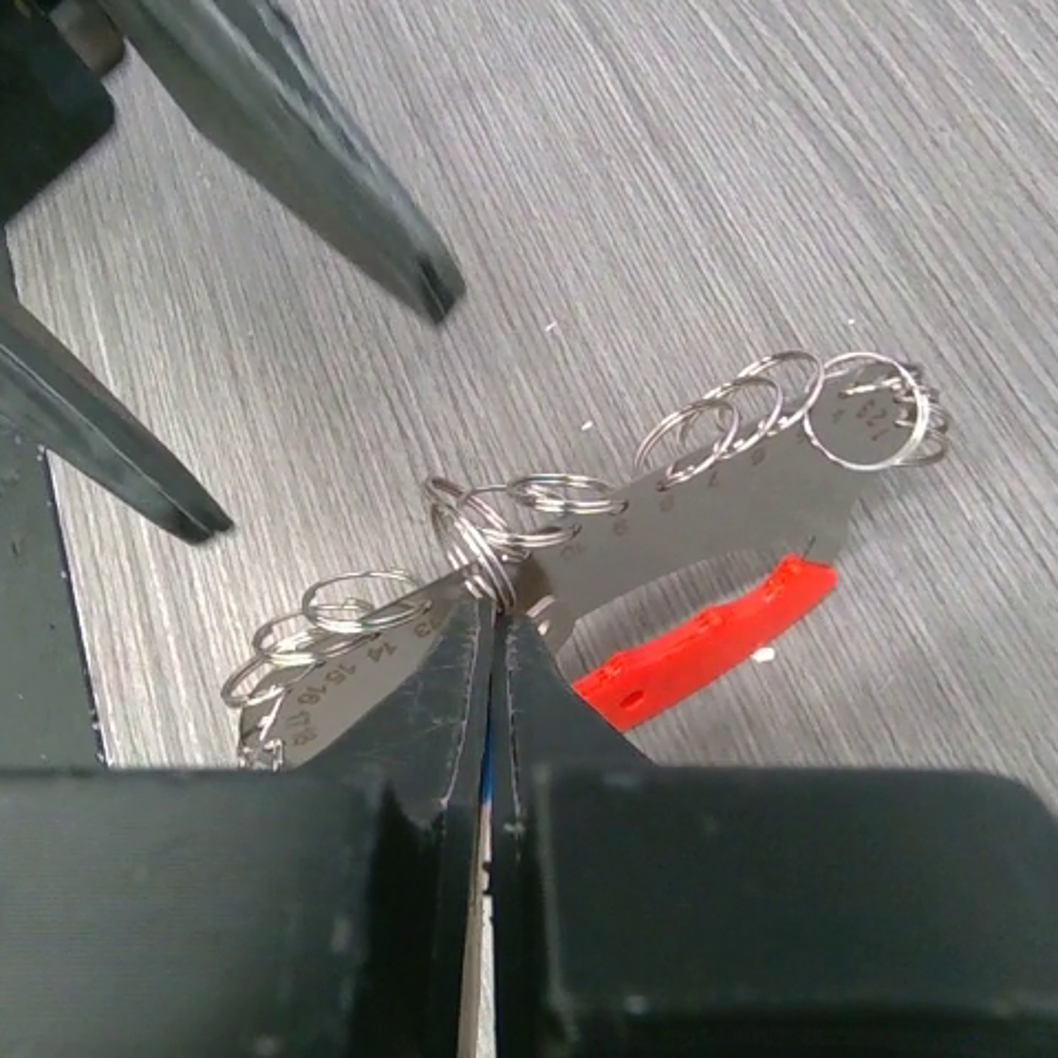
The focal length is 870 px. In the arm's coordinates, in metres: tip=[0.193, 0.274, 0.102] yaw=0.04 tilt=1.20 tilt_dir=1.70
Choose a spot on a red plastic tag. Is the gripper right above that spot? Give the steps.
Red plastic tag: pixel (702, 651)
Going straight down, the gripper lands at: (568, 693)
Offset right in the picture ~ 0.035 m
Offset up in the picture ~ 0.006 m
Picture right, in the arm's axes = (cos(yaw), sin(yaw)) = (cos(0.04), sin(0.04)) = (0.999, 0.040)
Picture up, in the arm's axes = (-sin(yaw), cos(yaw)) = (-0.040, 0.999)
Move = offset right * picture right + offset up * picture up = 0.035 * (0.999, 0.040) + 0.006 * (-0.040, 0.999) = (0.035, 0.007) m
Goal = tip + move = (0.193, 0.274) + (0.035, 0.007) = (0.228, 0.281) m
Distance to move = sqrt(0.035**2 + 0.007**2) = 0.036 m
Lined up (within 0.02 m)? 0.036 >= 0.02, so no
